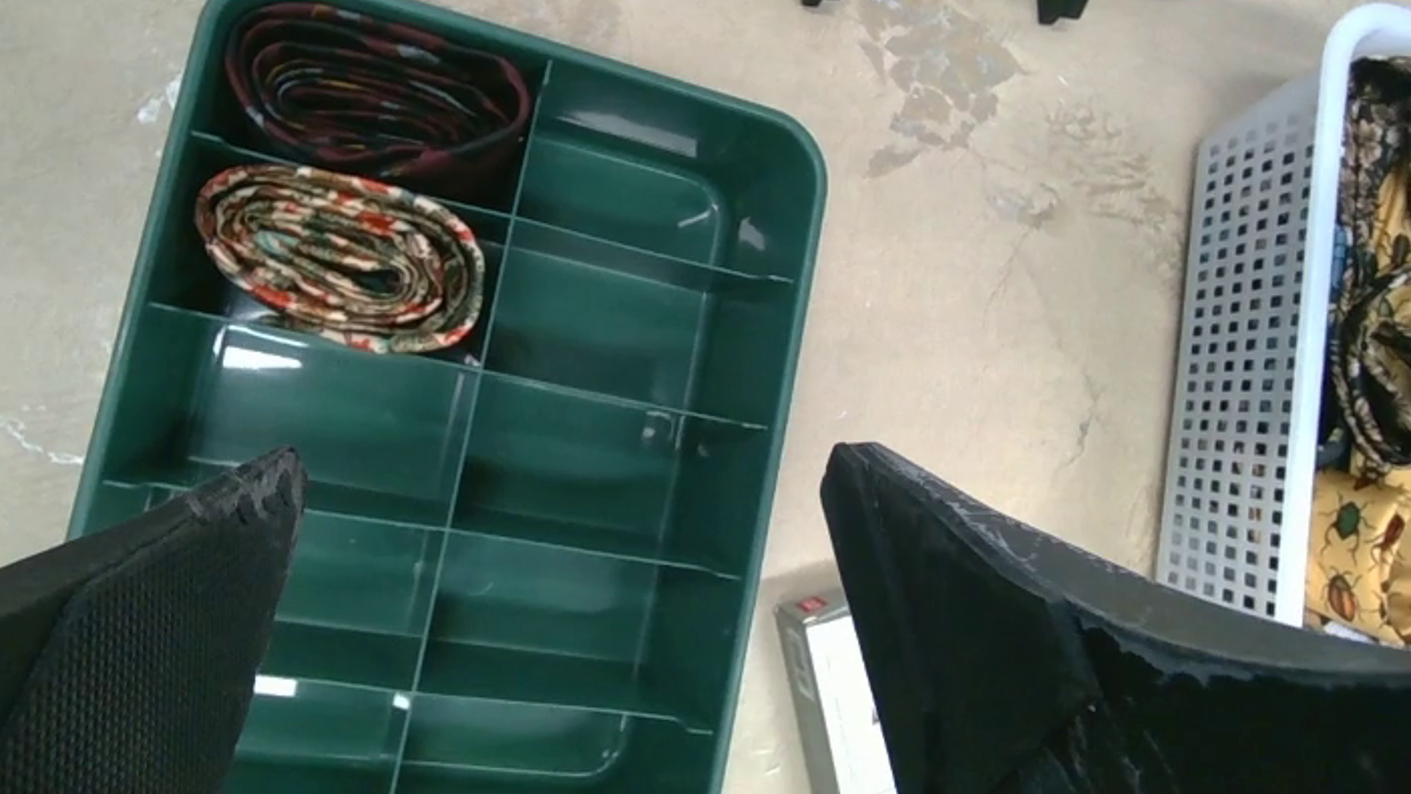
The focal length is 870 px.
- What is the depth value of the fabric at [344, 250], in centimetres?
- 31.8 centimetres.
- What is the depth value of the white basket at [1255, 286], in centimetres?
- 43.2 centimetres.
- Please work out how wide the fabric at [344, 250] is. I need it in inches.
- 2.3 inches.
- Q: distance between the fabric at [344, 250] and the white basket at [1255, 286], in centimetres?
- 43.7 centimetres.
